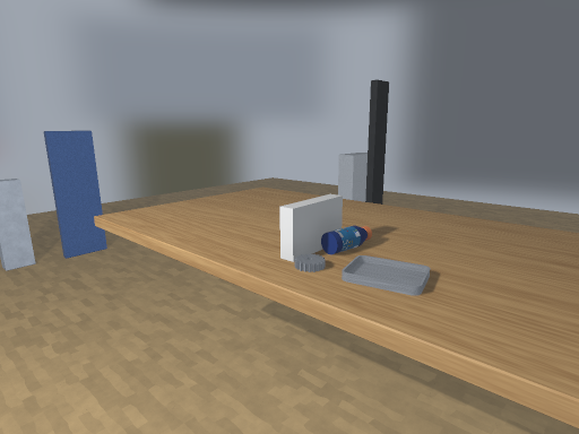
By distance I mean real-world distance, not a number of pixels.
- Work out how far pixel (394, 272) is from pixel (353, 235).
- 13 cm
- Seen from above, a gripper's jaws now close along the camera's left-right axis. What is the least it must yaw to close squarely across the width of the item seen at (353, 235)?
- 51°
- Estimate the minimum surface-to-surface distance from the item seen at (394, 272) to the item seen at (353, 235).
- 5 cm
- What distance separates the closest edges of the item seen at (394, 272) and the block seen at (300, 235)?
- 10 cm
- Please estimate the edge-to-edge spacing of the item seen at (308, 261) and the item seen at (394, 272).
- 4 cm
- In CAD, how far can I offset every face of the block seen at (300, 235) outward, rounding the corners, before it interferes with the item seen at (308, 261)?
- 1 cm
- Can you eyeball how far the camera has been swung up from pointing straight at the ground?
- 76°
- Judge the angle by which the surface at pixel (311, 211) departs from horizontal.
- 90°
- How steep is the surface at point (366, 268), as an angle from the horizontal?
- 1°
